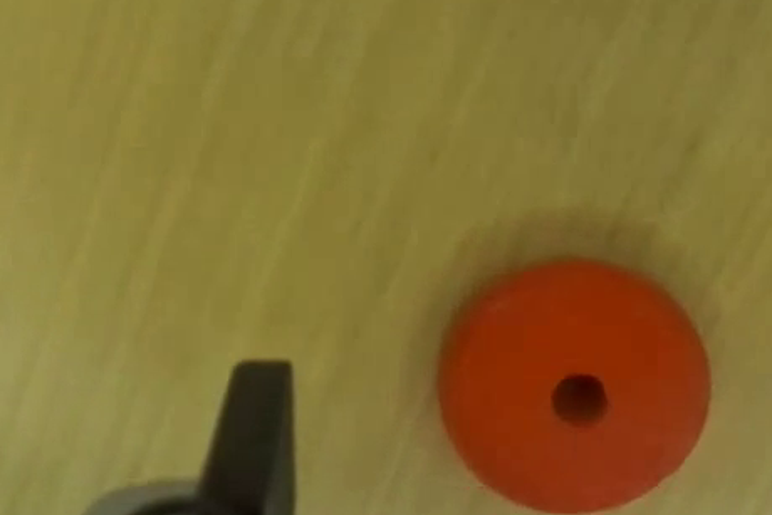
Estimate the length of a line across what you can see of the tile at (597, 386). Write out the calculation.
Real size ≈ 3.7 cm
Edge pixels: (437, 386), (710, 386)
Apparent size = 710 - 437 = 273 px
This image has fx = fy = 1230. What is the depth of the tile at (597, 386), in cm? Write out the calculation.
Depth = focal length * real size / apparent size = 1230 * 3.7 / 273 = 16.7 cm
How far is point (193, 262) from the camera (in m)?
0.175
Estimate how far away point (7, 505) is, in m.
0.187
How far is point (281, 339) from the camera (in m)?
0.179
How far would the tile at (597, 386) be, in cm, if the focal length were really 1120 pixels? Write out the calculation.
Depth = focal length * real size / apparent size = 1120 * 3.7 / 273 = 15.2 cm
